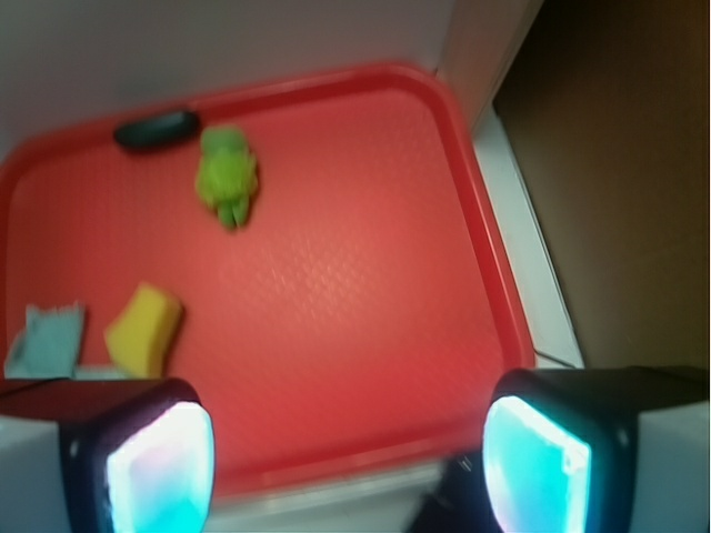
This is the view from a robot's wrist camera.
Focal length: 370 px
* **point 447,399 distance from viewpoint (cm):** 30.2
* **point 418,119 distance from viewpoint (cm):** 34.6
* **point 392,292 distance from viewpoint (cm):** 32.1
* **point 61,192 distance from viewpoint (cm):** 34.1
* **point 519,70 distance from viewpoint (cm):** 31.6
* **point 48,369 distance from viewpoint (cm):** 30.8
* **camera-to-point 160,294 distance (cm):** 30.2
* **dist point 447,399 to point 418,119 (cm):** 25.6
